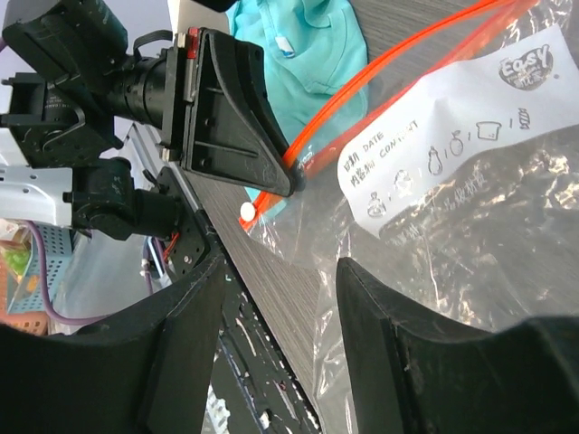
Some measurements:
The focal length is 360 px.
(1) Could you work out how far sideways the hand must move to line up with the bag near (481,231)? A rough figure will do. Tell me briefly.
Solution: Roughly 14 cm to the right.
(2) How far does the hand have to reach forward to get level with the bag near (481,231)? A rough figure will do. Tell me briefly.
Solution: Approximately 7 cm.
